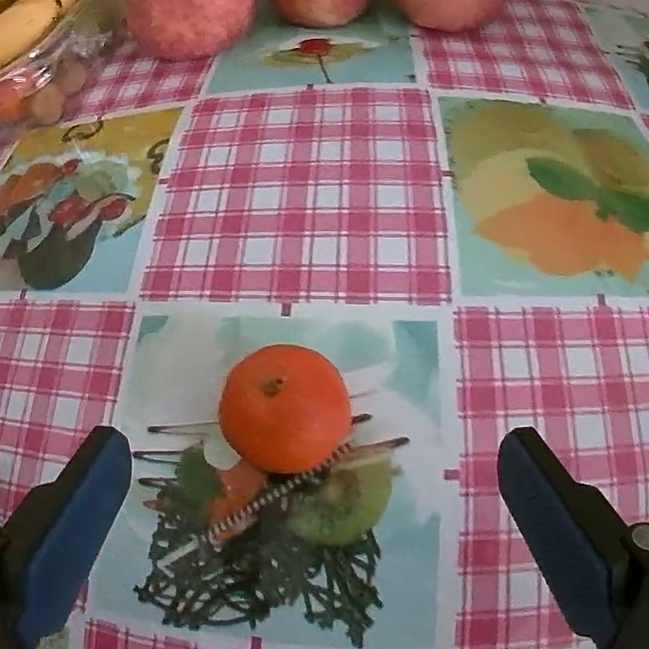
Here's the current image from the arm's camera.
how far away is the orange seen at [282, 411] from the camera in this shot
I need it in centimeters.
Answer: 14.0 cm
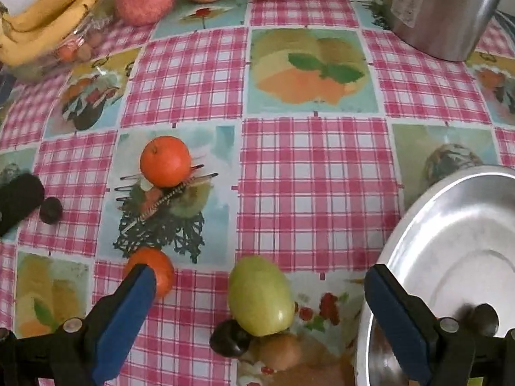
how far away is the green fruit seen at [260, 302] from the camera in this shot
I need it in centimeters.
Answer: 15.2 cm
